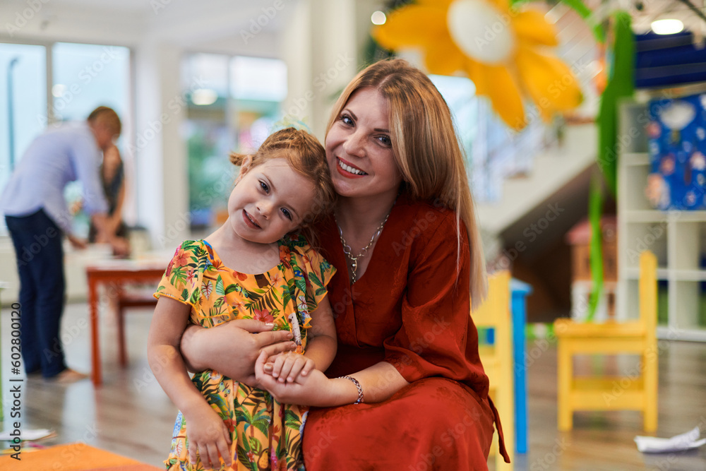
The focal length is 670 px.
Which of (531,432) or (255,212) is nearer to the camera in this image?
(255,212)

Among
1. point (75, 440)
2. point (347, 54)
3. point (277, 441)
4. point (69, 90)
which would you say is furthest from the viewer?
point (69, 90)

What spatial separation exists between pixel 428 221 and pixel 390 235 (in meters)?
0.08

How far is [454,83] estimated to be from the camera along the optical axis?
7.45 metres

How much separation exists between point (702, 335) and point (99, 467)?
431 centimetres

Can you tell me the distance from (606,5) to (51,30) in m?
5.65

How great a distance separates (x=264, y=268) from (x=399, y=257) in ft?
0.89

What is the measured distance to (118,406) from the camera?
3.10m

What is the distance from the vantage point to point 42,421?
2.81 meters

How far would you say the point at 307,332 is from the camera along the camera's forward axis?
4.27ft

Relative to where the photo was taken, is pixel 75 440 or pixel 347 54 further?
pixel 347 54

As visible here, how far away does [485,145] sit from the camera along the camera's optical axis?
668cm

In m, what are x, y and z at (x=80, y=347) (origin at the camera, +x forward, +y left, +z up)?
(4.68, 1.91, -0.79)

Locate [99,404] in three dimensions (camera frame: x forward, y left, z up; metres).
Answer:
(3.12, 1.18, -0.79)

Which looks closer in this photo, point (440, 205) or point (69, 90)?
point (440, 205)

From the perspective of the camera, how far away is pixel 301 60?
5.69 metres

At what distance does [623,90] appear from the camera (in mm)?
4184

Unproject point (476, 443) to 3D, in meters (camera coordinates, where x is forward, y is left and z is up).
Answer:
(1.17, -0.22, -0.36)

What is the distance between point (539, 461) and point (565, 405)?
1.39 ft

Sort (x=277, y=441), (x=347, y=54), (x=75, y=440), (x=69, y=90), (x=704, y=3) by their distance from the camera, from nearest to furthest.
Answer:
(x=277, y=441)
(x=75, y=440)
(x=704, y=3)
(x=347, y=54)
(x=69, y=90)

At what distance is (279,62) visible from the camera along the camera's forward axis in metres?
8.37

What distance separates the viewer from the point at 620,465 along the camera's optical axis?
2.30 m

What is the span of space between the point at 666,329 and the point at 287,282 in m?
4.33
